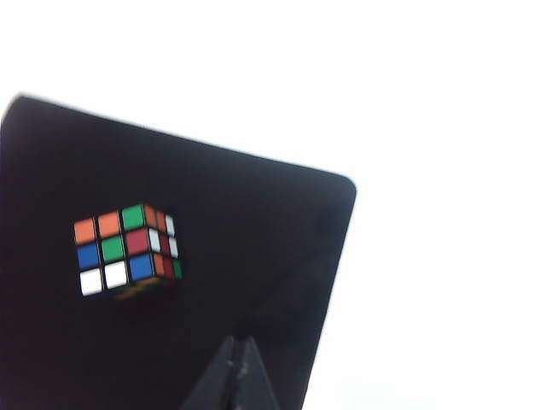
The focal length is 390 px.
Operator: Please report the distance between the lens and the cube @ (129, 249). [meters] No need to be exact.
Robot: It's about 0.29 meters away.
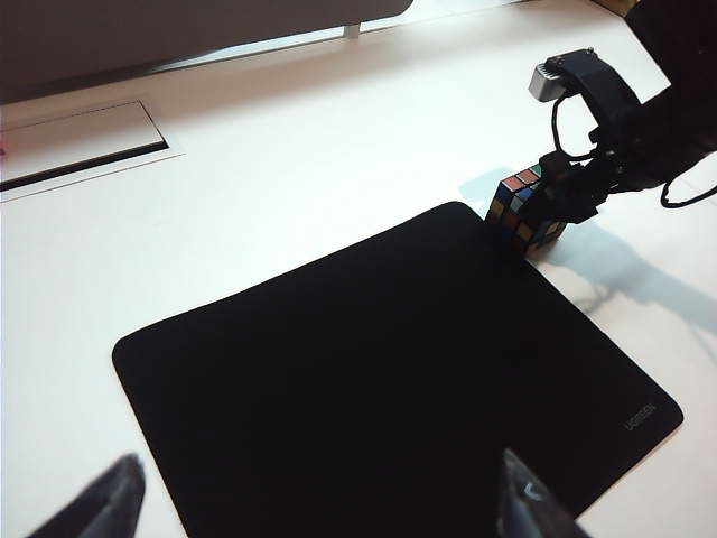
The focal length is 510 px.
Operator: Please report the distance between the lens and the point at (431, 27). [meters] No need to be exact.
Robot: It's about 0.80 meters away.
